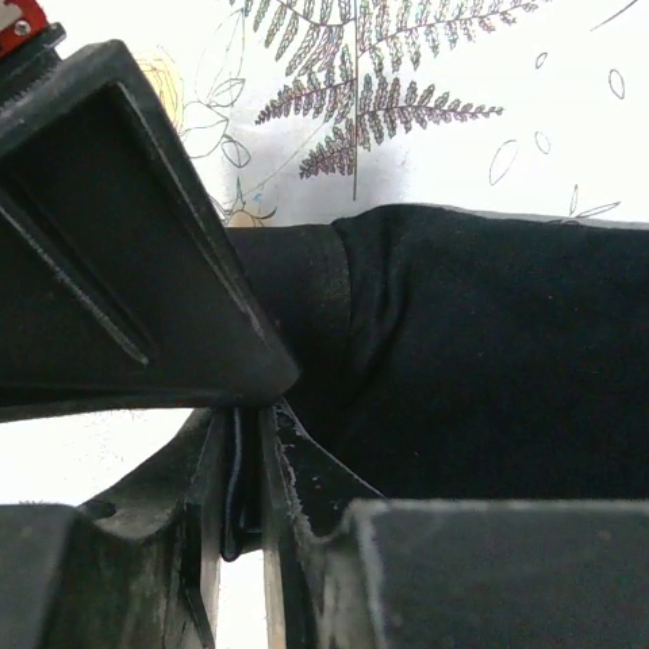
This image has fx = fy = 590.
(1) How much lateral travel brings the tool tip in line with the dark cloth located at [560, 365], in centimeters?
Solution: Right by 6.6 centimeters
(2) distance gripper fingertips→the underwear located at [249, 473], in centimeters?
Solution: 1.8 centimeters
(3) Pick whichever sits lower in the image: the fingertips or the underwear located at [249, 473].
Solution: The underwear located at [249, 473]
